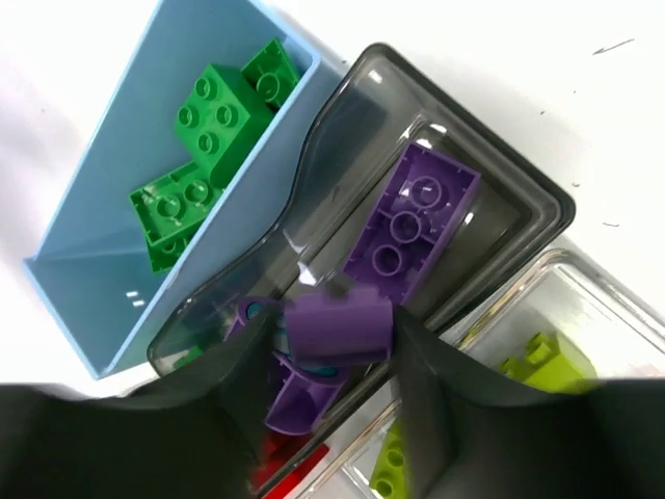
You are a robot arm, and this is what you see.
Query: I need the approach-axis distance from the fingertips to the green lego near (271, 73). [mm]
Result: 102 mm more.
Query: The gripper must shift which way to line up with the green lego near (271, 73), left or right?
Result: Easy: left.
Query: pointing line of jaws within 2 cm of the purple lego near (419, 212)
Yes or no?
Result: no
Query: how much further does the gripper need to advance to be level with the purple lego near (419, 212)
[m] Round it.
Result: Roughly 0.04 m.
